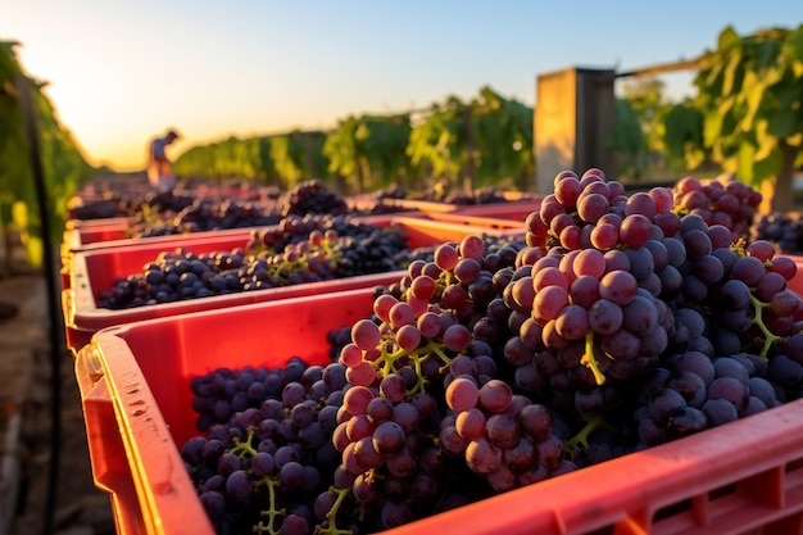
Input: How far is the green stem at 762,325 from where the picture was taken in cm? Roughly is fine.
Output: It's about 49 cm away.
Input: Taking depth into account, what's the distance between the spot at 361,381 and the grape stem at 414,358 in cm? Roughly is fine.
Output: About 3 cm.
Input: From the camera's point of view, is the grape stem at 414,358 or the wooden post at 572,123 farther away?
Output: Probably the wooden post.
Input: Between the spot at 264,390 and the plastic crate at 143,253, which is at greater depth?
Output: The plastic crate at 143,253 is the more distant one.
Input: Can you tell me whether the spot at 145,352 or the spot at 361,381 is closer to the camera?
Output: The spot at 361,381 is closer to the camera.
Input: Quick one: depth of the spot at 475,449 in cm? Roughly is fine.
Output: Around 44 cm.
